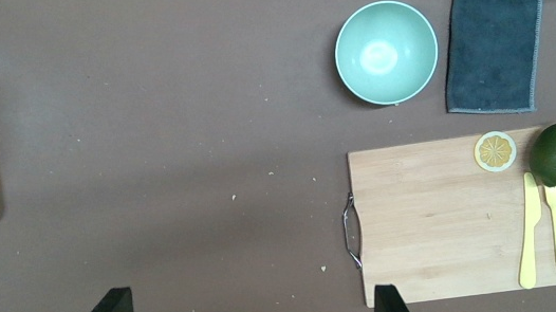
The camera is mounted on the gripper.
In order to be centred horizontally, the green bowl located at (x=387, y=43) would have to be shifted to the left.
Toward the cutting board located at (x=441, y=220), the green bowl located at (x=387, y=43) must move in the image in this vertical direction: down.
